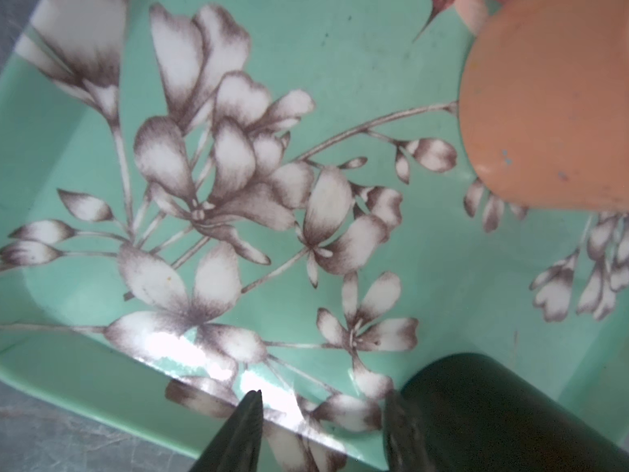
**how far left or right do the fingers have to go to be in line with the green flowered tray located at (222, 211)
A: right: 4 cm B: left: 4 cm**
B

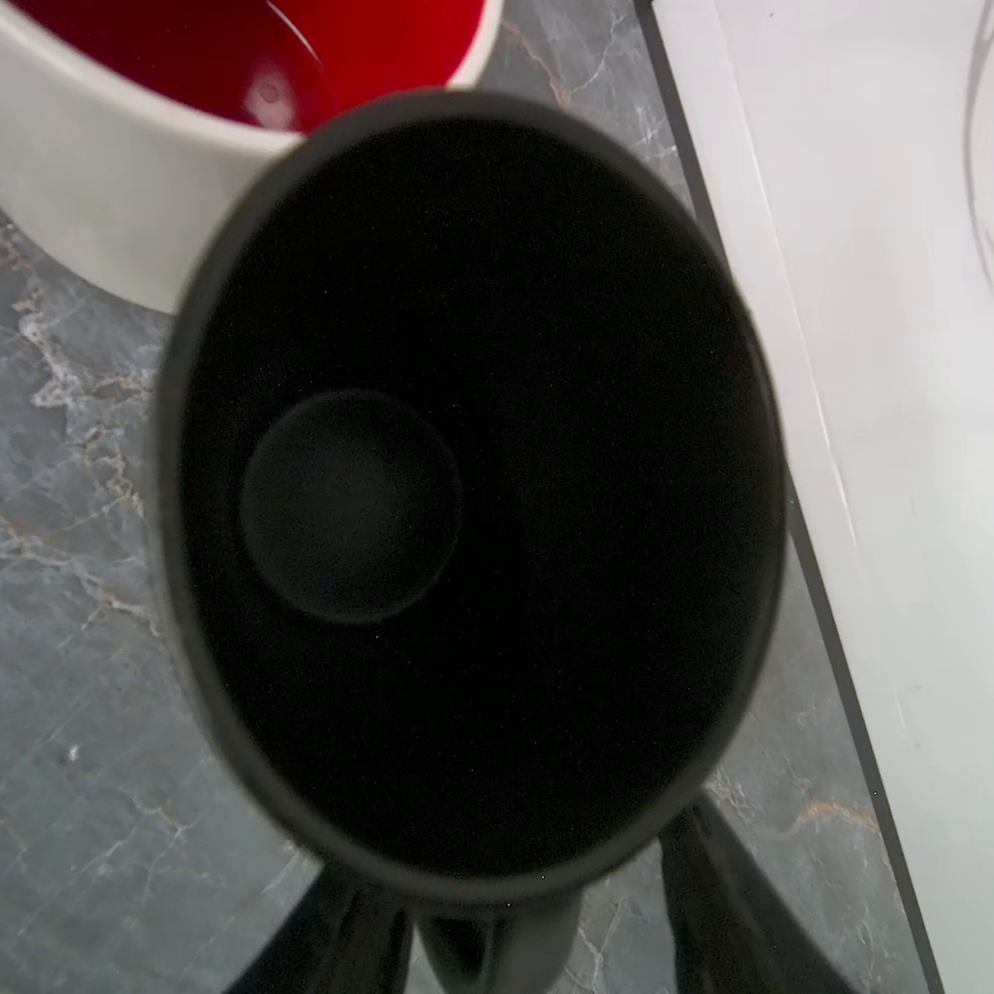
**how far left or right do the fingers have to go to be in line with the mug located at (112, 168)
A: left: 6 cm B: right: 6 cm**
A

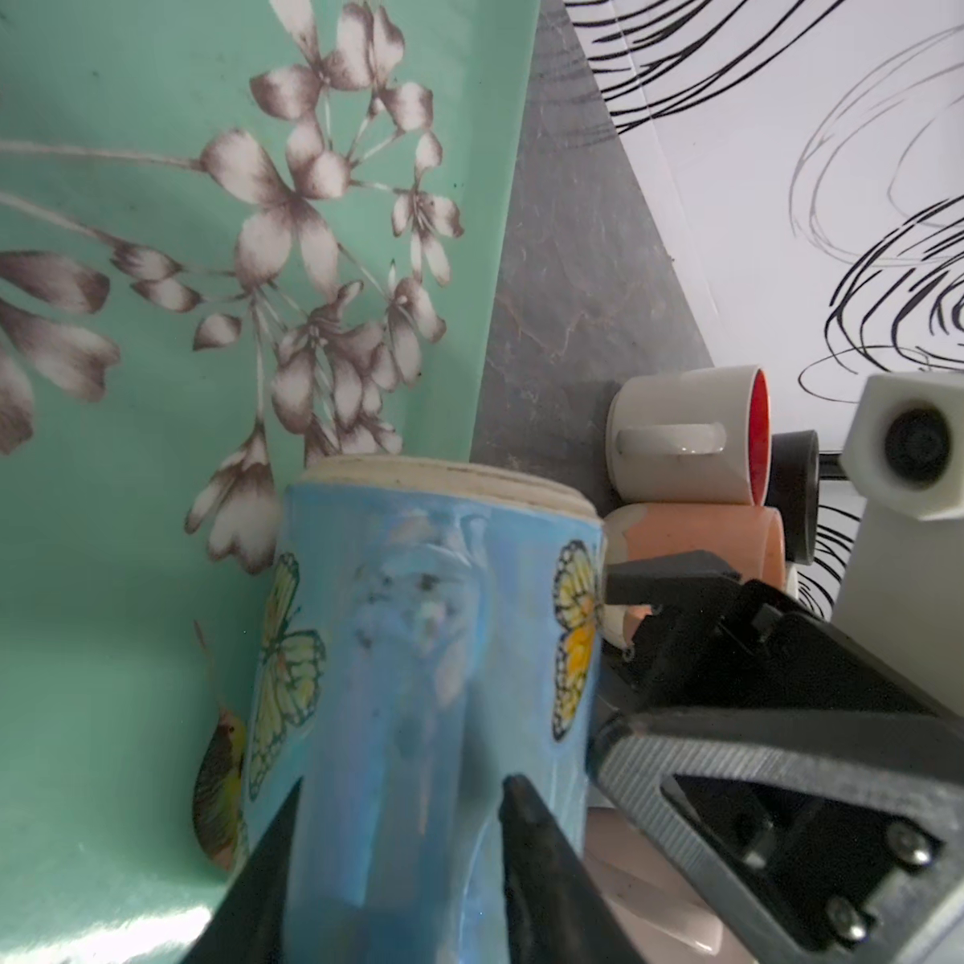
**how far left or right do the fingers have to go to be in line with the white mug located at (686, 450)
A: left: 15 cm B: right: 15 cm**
B

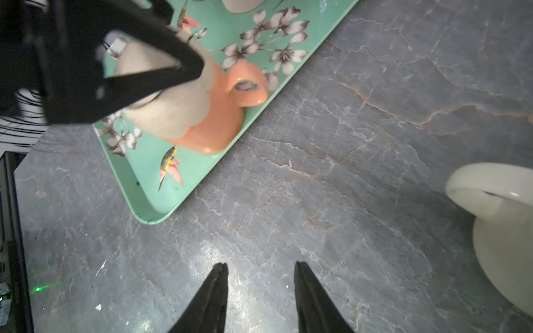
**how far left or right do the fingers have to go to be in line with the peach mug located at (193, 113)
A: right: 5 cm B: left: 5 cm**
B

